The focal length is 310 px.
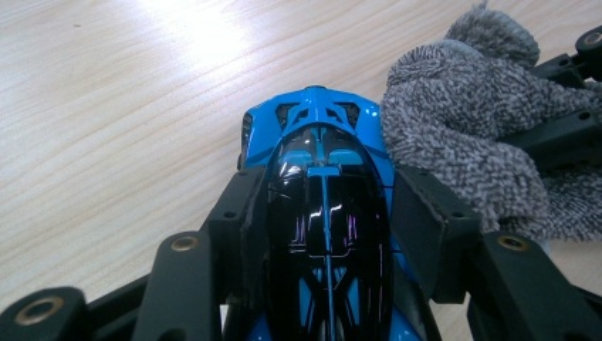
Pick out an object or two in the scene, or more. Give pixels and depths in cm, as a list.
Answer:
- cloth (462, 121): 11.1 cm

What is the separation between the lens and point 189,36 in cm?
20.2

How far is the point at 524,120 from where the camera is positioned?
0.111m

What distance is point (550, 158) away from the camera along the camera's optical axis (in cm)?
10.8

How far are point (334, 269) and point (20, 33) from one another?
0.829 ft

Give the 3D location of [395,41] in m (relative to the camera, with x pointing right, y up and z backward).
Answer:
(0.061, 0.084, -0.199)

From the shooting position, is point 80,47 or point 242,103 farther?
point 80,47

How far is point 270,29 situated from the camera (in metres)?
0.206

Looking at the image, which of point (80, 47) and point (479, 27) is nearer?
point (479, 27)

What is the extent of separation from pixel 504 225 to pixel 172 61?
19.1 cm

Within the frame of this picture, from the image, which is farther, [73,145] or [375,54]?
[375,54]

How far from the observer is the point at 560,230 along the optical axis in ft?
0.375

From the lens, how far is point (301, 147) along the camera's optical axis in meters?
0.118

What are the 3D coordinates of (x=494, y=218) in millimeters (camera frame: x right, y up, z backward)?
(62, -15, -98)

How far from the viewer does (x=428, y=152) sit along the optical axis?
0.343 ft

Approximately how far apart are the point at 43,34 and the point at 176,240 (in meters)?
0.221

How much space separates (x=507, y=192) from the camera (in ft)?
0.318

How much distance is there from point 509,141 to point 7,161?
226 millimetres
